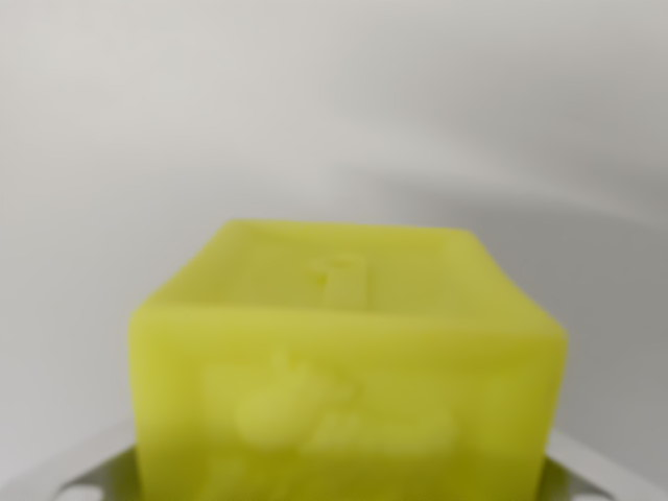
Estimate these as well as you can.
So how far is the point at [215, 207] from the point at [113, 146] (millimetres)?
43
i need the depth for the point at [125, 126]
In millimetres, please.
197
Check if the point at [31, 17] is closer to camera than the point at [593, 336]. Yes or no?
Yes.
